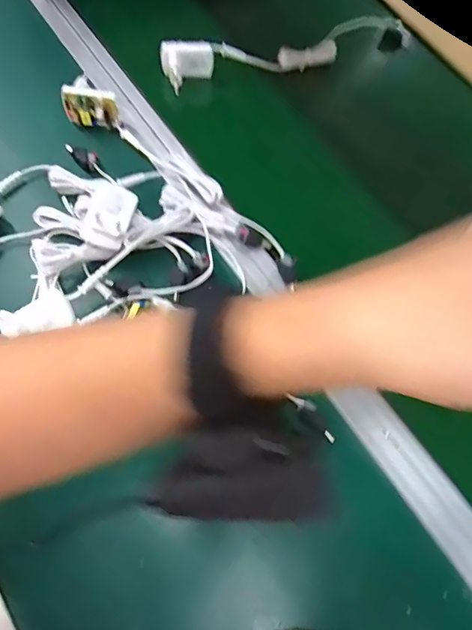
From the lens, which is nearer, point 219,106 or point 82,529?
point 82,529

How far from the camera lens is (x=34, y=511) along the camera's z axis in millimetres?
351

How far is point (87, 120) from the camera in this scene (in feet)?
1.626

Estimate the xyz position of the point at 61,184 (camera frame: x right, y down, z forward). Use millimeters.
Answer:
(-177, -132, 460)

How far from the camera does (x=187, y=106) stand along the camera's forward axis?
590 millimetres

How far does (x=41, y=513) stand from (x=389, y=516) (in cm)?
28.0

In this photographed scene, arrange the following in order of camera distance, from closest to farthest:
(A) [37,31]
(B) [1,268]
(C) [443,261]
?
(C) [443,261]
(B) [1,268]
(A) [37,31]

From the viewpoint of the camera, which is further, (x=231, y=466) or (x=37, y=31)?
(x=37, y=31)

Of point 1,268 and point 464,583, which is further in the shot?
point 1,268

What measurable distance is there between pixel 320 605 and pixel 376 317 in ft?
1.008

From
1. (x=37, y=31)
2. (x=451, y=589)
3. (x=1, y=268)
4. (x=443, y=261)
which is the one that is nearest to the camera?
(x=443, y=261)

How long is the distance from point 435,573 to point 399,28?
664 millimetres

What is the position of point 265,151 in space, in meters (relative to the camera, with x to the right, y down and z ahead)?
(0.043, -0.239, 0.661)

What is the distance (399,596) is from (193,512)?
0.892 ft

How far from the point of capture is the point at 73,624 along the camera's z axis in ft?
1.123

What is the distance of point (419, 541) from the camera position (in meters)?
0.363

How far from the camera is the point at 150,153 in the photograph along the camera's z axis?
494 mm

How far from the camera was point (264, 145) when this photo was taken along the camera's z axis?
25.80 inches

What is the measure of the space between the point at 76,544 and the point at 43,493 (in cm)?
4.9

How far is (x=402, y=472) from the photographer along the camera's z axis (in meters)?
0.395

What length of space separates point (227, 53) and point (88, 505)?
1.720ft

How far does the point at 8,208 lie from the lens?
0.484m

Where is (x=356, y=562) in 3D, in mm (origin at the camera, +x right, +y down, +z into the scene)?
(98, 200, 366)
